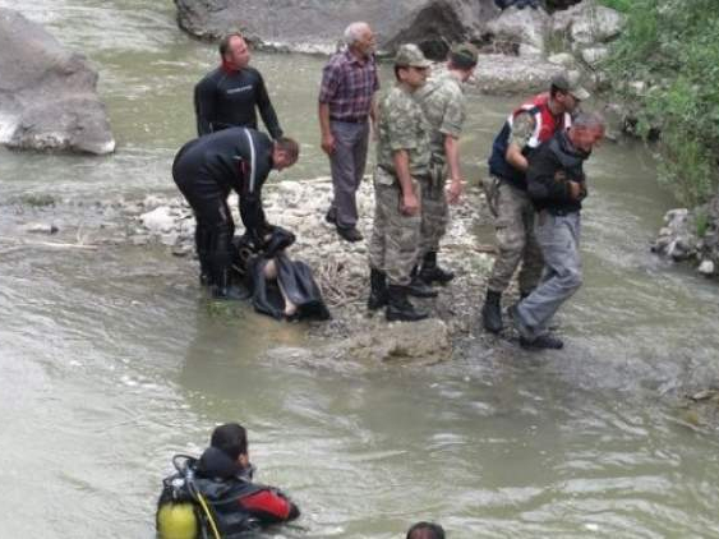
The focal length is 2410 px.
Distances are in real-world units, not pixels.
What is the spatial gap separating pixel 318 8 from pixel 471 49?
19.0 m

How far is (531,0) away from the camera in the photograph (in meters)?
36.1

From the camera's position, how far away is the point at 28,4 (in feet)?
117

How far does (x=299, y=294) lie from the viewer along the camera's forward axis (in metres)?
15.5

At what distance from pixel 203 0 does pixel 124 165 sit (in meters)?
12.4

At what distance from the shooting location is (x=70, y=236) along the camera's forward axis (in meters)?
18.1

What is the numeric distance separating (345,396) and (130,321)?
7.33ft

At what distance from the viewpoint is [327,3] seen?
3412 cm

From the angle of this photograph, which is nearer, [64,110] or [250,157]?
[250,157]

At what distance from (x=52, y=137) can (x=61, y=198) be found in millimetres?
2966

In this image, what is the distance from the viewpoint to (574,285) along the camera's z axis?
1429 cm

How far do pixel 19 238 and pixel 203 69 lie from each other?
12.5 m

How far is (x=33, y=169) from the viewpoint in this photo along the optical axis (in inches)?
866

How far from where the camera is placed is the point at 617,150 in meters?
24.9

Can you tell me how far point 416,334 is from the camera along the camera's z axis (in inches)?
589

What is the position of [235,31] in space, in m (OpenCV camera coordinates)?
(-1.71, -3.29, 33.30)

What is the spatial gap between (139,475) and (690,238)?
7.57 meters

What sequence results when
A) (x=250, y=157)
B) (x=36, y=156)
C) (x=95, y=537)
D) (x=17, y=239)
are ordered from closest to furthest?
(x=95, y=537) < (x=250, y=157) < (x=17, y=239) < (x=36, y=156)

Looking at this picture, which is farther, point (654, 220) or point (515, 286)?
point (654, 220)

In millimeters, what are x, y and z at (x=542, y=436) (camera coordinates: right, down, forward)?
(1002, 914, 13228)

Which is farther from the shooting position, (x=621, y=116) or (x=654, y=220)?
(x=621, y=116)

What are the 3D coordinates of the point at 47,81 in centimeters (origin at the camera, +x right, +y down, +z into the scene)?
(-316, -191, 2443)

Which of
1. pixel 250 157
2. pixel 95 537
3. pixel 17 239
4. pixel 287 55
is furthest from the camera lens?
pixel 287 55
